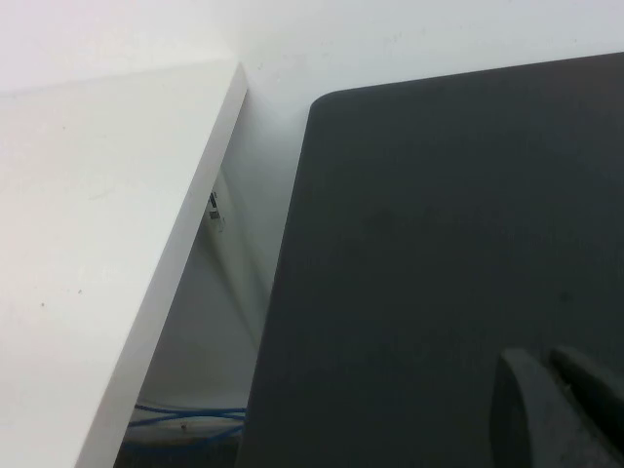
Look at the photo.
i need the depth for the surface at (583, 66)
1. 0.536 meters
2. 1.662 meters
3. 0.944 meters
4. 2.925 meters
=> 1
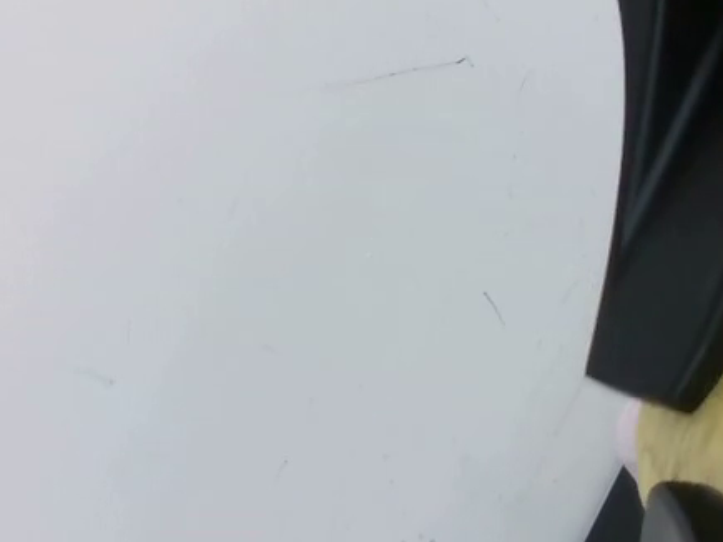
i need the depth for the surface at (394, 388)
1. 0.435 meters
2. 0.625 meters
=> 2
